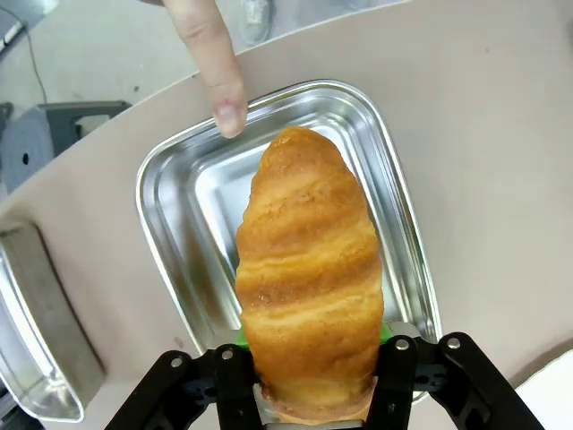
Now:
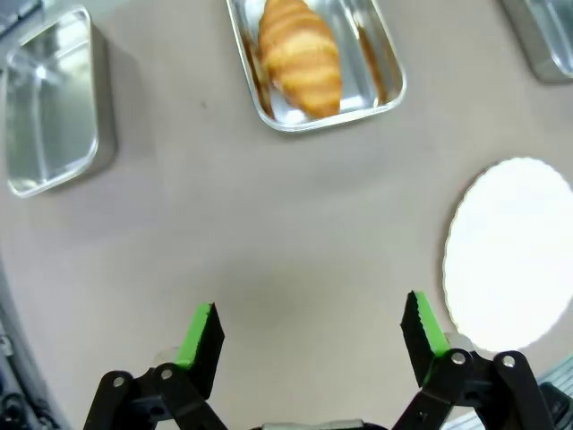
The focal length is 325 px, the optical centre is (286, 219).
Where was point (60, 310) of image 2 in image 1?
out of view
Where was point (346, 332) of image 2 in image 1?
out of view
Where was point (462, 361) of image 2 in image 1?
on the gripper
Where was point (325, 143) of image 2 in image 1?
hidden
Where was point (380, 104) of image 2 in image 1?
hidden
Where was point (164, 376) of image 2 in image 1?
on the gripper
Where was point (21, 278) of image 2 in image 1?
out of view
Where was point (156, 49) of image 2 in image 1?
[100, 258]
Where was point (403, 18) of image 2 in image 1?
[460, 176]
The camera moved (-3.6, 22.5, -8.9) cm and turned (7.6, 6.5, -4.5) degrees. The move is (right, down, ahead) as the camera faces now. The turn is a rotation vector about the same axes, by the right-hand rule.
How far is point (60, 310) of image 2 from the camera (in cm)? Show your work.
Same point in image 1: out of view, so can't triangulate
Estimated depth: about 30.5 cm
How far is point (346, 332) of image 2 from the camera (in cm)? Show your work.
Same point in image 1: out of view, so can't triangulate
Estimated depth: about 30.6 cm
